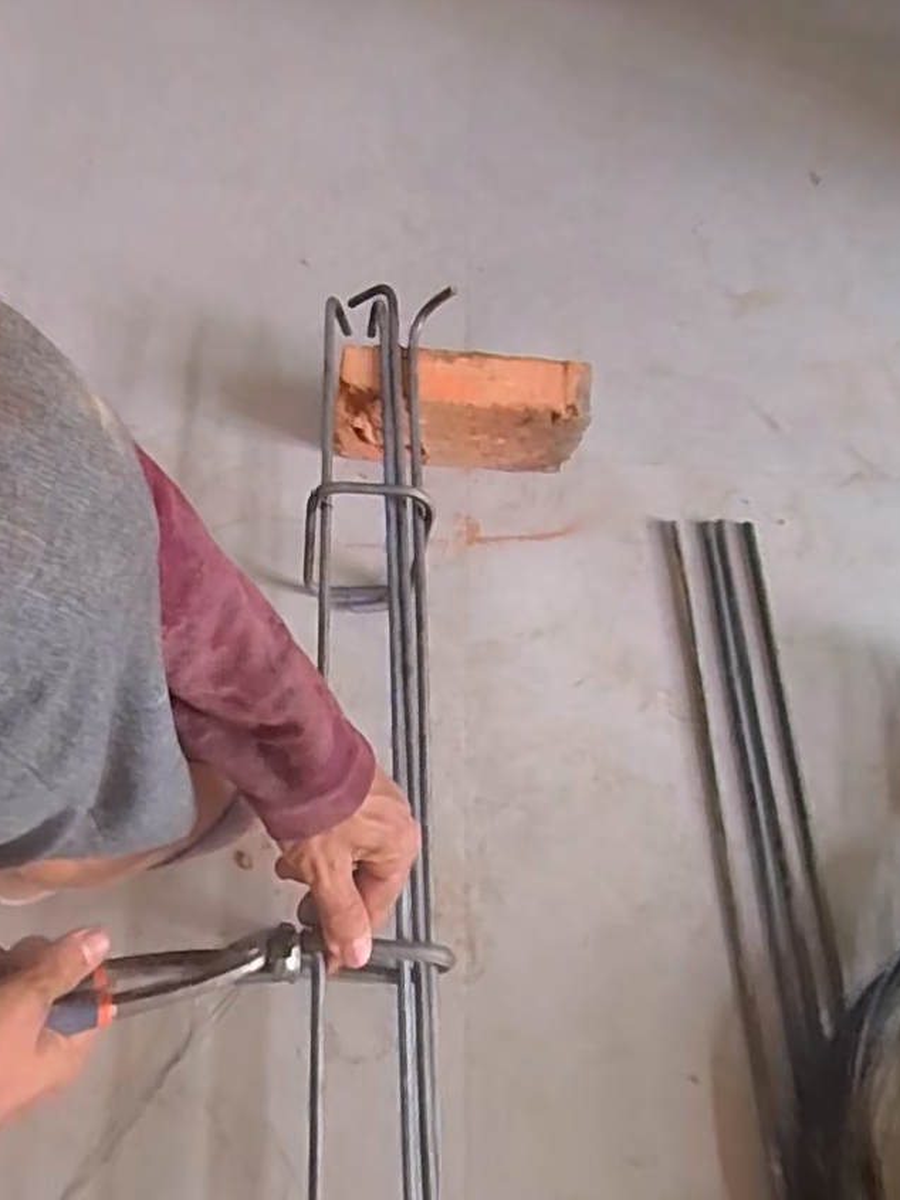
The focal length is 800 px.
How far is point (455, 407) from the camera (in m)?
0.625
